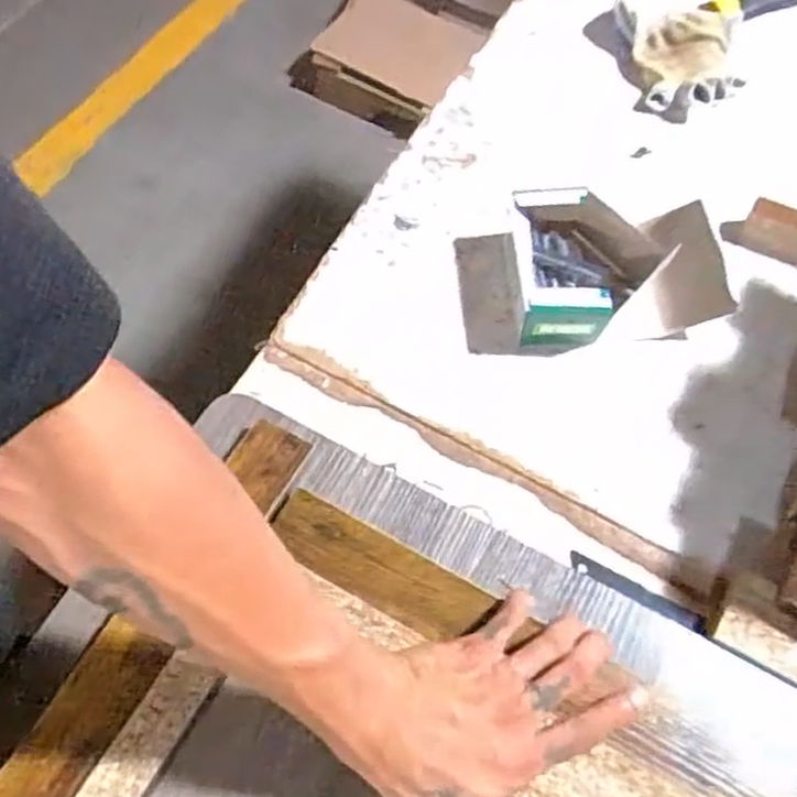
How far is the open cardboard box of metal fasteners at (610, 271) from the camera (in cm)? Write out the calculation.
Edges: (457, 283), (719, 247)
Real size ≈ 19.9 cm
Size in the image = sqrt((719 - 457)^2 + (283 - 247)^2) = 264 px
Focal length ≈ 800 px
Depth = focal length * real size / size in the image = 800 * 19.9 / 264 = 60.3 cm
